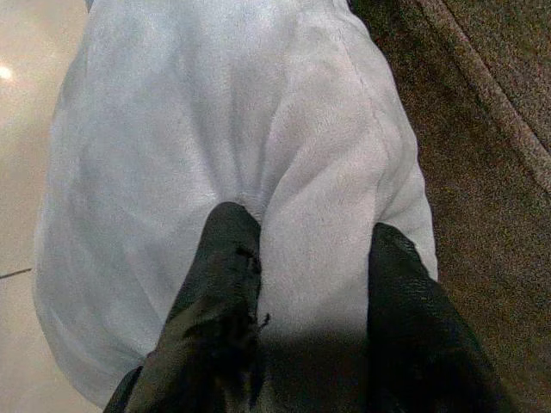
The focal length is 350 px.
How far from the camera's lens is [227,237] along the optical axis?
0.073m

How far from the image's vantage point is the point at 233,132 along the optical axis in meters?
0.097

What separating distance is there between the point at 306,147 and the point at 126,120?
0.069 meters

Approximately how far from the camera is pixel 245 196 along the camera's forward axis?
95mm

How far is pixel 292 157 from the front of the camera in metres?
0.080

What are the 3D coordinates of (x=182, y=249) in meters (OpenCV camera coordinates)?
(-0.029, 0.014, 0.106)

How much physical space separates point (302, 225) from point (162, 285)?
0.061m

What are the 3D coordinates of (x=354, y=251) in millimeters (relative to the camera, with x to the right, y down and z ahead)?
(15, 9, 68)

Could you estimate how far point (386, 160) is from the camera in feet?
0.253

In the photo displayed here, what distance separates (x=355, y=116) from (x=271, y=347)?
0.172ft

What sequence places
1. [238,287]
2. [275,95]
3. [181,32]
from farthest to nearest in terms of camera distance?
[181,32] → [275,95] → [238,287]

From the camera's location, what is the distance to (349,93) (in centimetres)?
8.3

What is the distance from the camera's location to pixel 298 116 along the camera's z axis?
81mm

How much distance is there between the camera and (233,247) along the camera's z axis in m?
0.069

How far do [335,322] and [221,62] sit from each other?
0.243 ft

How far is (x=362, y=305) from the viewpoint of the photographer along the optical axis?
0.214 feet

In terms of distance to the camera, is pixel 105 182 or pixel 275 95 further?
pixel 105 182

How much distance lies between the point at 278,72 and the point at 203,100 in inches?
1.02

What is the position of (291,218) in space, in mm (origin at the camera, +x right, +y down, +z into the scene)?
(3, 3, 71)

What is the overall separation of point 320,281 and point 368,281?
0.033 feet

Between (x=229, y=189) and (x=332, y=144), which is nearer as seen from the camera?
(x=332, y=144)

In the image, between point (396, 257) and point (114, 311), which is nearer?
point (396, 257)

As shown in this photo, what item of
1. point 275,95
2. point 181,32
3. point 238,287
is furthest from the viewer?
point 181,32
